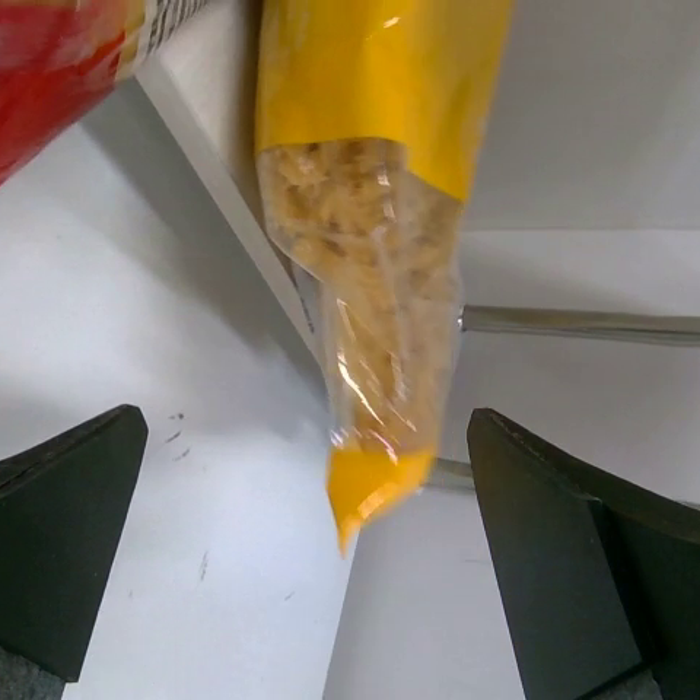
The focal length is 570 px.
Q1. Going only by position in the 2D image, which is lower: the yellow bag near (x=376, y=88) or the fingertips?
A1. the fingertips

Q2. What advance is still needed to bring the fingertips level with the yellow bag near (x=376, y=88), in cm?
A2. 9.8 cm

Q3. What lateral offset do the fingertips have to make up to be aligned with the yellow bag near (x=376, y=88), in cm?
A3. right: 2.1 cm

